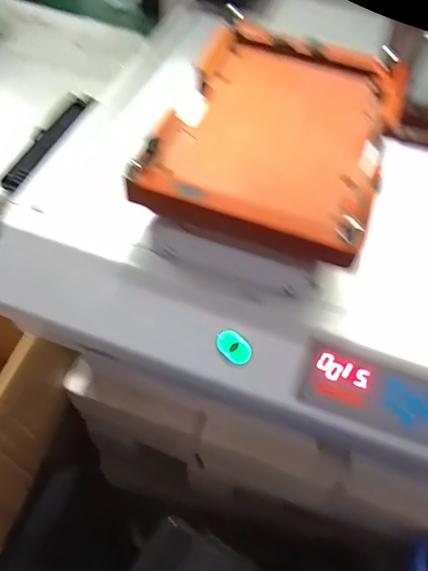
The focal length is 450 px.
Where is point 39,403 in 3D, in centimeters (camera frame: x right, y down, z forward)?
(-21.9, 14.8, 57.1)

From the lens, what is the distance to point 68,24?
29.86 inches

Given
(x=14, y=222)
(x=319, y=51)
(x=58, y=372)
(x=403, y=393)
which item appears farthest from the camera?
(x=58, y=372)

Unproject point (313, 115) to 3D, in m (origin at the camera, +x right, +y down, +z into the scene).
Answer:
(0.077, -0.132, 0.354)

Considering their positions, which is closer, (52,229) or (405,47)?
(52,229)

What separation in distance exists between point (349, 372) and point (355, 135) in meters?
0.176

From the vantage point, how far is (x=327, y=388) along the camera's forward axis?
30.7 centimetres

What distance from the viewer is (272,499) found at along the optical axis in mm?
738

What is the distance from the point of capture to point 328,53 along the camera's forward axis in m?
0.383

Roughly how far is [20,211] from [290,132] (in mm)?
211

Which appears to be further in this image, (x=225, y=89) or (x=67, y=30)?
(x=67, y=30)

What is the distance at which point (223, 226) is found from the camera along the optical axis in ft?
0.980

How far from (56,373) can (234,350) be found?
373 millimetres

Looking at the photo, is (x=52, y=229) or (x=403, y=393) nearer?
(x=403, y=393)

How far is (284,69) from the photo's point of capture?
0.380m

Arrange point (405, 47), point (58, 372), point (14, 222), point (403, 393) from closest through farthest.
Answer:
1. point (403, 393)
2. point (14, 222)
3. point (405, 47)
4. point (58, 372)

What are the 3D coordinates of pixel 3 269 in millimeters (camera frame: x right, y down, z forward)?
(-162, -12, 349)

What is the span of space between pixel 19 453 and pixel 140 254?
350 mm

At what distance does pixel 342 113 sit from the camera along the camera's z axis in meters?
0.353

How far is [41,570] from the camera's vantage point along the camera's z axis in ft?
1.848

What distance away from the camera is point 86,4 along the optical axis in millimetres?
939

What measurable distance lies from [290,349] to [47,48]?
27.51 inches

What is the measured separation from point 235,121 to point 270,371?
189 millimetres
